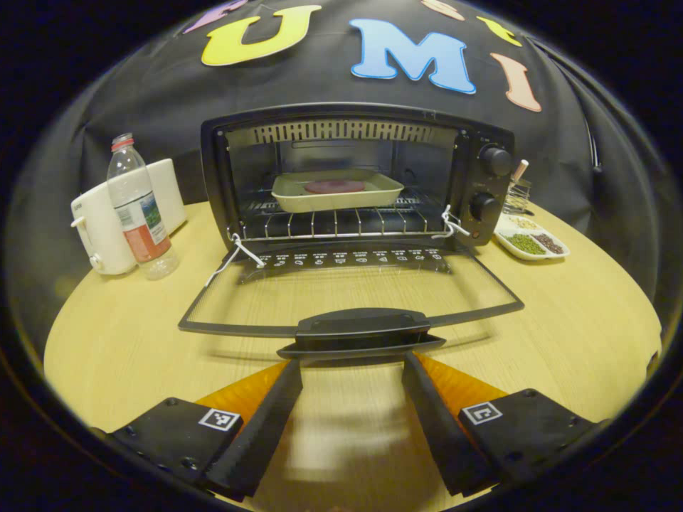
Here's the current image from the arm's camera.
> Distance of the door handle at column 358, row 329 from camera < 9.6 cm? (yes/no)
no
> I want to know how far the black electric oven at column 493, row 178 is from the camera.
21.0 cm
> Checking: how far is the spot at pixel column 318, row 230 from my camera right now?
24.7 cm
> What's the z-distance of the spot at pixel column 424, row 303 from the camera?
21.3 cm
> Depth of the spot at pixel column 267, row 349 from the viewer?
17.1 cm
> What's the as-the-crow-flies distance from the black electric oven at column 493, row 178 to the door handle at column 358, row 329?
24.1 cm
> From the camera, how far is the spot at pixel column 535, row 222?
39.7 cm
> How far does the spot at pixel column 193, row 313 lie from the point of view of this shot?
14.1 cm
